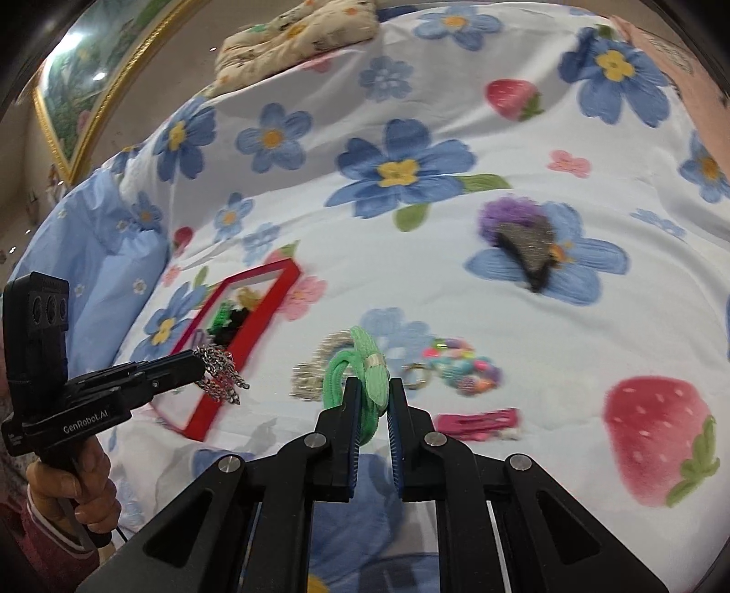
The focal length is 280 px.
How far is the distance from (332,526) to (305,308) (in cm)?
25.8

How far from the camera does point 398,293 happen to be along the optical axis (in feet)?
0.968

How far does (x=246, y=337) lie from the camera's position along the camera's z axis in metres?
0.327

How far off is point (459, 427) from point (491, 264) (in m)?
0.175

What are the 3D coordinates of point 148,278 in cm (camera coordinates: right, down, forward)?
(-69.3, -10.6, 66.6)

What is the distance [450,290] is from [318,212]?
13.47 inches

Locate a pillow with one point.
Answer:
(297, 36)

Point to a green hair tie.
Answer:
[365,372]

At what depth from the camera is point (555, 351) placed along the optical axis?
0.183 m

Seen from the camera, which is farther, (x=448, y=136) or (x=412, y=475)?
(x=448, y=136)

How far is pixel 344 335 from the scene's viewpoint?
0.914 feet

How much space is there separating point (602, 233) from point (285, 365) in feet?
1.290

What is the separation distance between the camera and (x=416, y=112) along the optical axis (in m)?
0.449

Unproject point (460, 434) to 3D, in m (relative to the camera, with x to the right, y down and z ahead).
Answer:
(0.060, 0.081, 0.169)

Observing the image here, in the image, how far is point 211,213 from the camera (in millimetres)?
653

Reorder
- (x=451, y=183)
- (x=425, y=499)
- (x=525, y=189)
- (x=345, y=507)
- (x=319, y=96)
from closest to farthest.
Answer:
(x=425, y=499)
(x=345, y=507)
(x=525, y=189)
(x=451, y=183)
(x=319, y=96)

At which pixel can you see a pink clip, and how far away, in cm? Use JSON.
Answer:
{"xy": [479, 421], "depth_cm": 16.9}

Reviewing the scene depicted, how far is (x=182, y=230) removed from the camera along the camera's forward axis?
0.699 m

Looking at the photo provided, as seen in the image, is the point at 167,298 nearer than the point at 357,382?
No

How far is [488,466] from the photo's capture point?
69 mm
